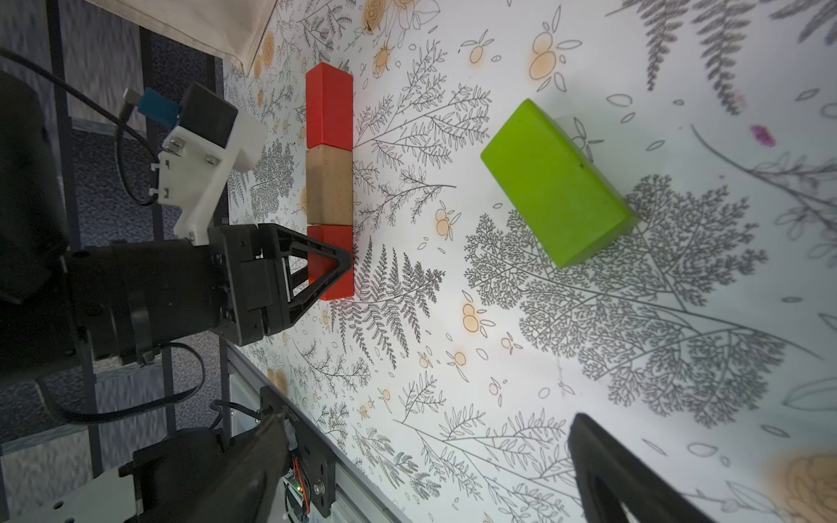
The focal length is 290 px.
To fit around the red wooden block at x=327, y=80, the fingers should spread 37 millimetres.
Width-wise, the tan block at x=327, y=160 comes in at 38 millimetres.
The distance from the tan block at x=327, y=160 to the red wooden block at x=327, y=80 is 58 millimetres.
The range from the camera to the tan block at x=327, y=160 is 240 millimetres.
